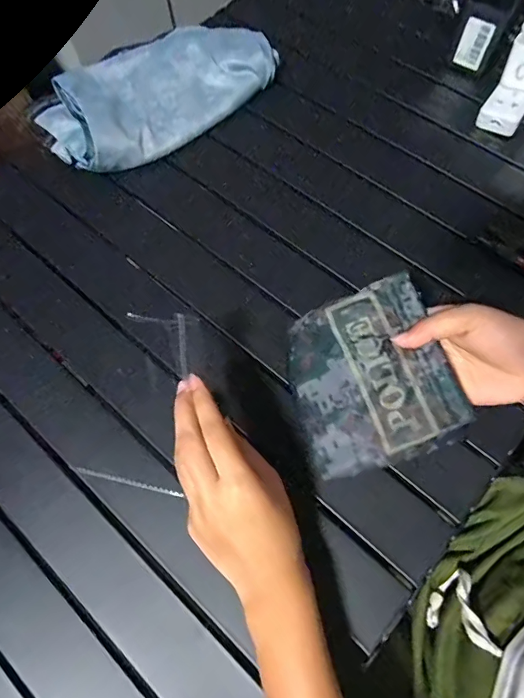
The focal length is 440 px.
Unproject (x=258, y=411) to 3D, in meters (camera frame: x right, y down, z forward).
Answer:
(-0.003, 0.054, 0.385)

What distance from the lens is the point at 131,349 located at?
1.345 feet

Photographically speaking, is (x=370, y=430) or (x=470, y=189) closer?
(x=370, y=430)

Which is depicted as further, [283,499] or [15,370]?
[15,370]

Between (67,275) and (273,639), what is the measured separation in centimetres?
36.8

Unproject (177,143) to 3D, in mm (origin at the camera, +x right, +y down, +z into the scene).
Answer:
(-94, -231, 495)

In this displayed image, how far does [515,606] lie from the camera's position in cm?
35.2

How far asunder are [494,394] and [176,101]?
0.445 meters

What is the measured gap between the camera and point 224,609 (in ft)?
1.075

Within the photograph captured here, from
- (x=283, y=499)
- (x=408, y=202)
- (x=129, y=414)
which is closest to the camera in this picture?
(x=283, y=499)

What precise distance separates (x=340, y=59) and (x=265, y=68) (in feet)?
0.351

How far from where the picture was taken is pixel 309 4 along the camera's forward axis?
1.877 ft

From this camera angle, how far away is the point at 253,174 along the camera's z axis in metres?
0.487

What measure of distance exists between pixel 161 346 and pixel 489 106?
43.7 cm

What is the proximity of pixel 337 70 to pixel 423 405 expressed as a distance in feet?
1.460

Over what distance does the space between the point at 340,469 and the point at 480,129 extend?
1.349 feet

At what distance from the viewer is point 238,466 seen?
0.929 ft

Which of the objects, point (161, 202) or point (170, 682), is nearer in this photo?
point (170, 682)

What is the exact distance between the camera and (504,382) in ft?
1.034

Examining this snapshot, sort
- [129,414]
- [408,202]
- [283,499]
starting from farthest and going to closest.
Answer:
[408,202]
[129,414]
[283,499]

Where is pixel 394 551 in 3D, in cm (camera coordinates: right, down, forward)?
(12.7, 19.3, 42.2)

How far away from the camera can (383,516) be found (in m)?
0.435

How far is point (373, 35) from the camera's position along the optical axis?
1.779 feet
